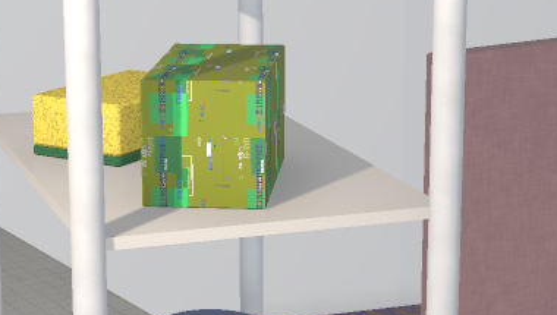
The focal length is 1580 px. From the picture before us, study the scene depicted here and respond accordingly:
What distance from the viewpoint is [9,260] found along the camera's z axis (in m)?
1.931

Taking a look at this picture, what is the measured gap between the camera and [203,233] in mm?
829

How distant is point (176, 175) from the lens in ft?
2.837

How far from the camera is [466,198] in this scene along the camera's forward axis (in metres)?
2.931

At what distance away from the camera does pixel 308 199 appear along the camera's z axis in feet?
2.906

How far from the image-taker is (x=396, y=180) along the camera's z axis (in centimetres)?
92.8

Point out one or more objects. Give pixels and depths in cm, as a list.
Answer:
- box (213, 126): 85.7 cm

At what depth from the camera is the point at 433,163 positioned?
865 millimetres
